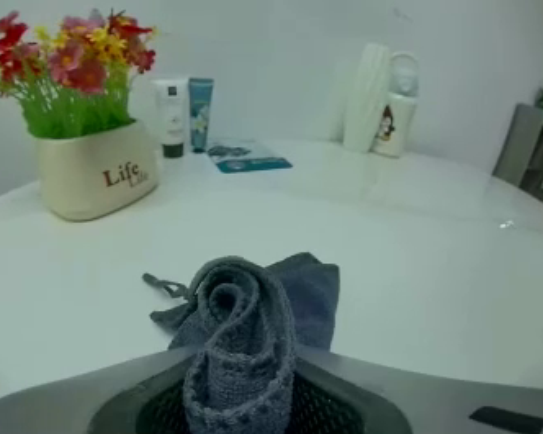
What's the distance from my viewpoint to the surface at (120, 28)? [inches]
Approx. 6 in.

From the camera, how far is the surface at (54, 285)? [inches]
Approx. 5 in.

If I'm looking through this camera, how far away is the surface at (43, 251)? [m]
Approx. 0.15 m.

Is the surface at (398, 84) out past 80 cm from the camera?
No.

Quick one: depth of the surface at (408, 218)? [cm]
Approx. 29 cm.

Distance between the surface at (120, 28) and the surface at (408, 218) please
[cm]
Approx. 36 cm.

